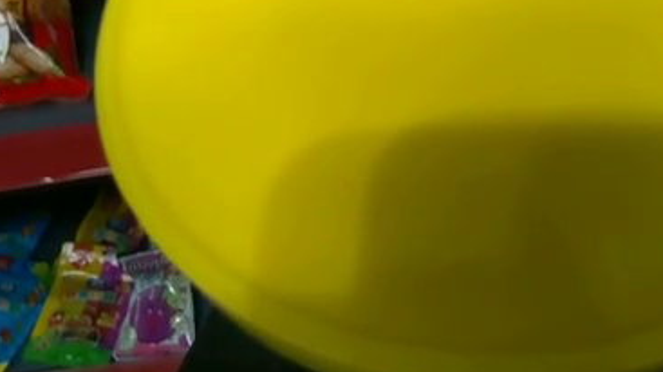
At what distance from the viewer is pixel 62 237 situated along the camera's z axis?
2.931ft

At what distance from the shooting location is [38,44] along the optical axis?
0.427 meters

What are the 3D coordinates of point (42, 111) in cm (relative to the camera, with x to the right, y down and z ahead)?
(-19.9, -5.3, 43.0)

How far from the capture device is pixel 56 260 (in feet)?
2.844

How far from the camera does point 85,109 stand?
0.422m

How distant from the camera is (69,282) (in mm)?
829

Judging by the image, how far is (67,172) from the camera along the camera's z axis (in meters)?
0.425

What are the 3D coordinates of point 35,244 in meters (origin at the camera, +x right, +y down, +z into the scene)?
(-0.419, 0.083, 0.895)

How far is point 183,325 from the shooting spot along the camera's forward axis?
75.6 centimetres

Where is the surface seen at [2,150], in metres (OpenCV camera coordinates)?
(-0.223, -0.025, 0.427)

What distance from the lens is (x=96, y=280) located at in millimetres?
822

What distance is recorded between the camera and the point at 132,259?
0.820 metres
